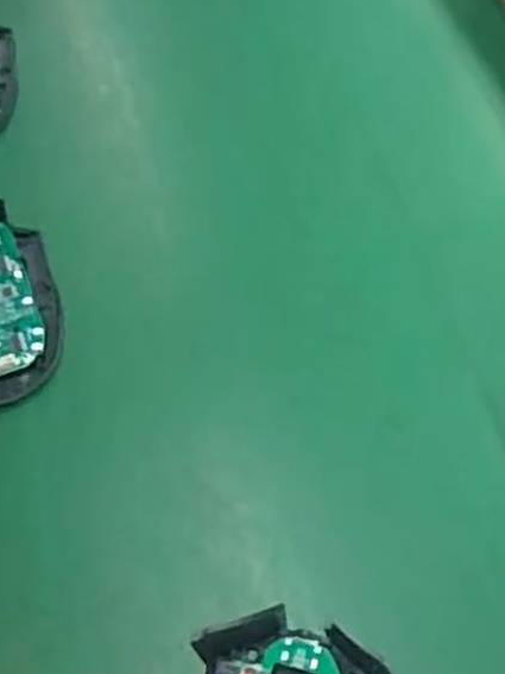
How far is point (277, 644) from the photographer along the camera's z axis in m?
0.252

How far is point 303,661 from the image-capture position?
250 mm

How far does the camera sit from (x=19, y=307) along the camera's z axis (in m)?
0.438

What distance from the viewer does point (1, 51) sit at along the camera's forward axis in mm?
561

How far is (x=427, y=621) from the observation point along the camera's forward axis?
36.8 centimetres

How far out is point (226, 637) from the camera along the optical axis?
9.90 inches
